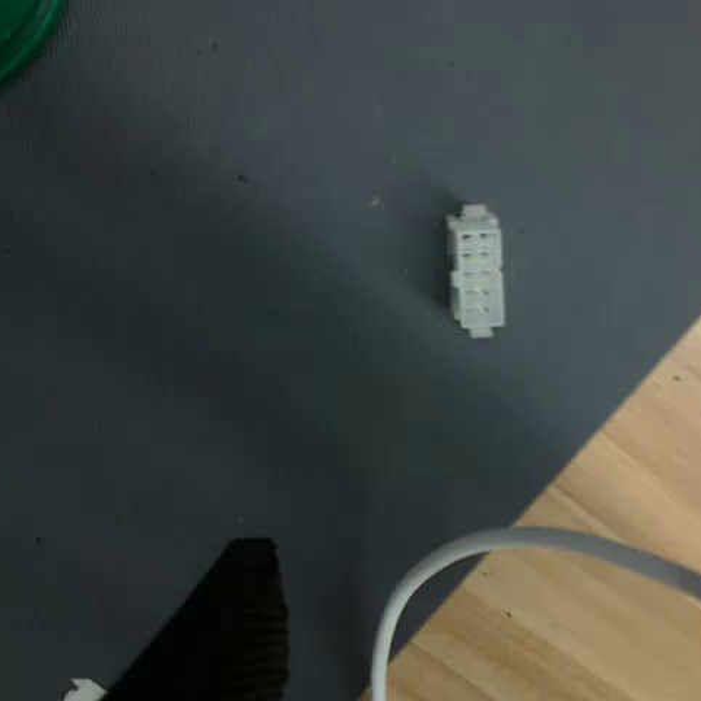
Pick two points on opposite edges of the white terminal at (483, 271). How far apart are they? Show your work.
Physical size: about 1.3 cm
Endpoints: (450, 273), (502, 270)
Apparent size = sqrt((502 - 450)^2 + (273 - 270)^2) = 52 px
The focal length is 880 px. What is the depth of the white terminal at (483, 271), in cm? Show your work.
Depth = focal length * physical size / apparent size = 880 * 1.3 / 52 = 22.0 cm
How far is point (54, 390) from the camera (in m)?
0.226
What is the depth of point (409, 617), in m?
0.248
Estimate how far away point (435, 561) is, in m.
0.227
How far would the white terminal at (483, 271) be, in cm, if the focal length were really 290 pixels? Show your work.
Depth = focal length * physical size / apparent size = 290 * 1.3 / 52 = 7.2 cm
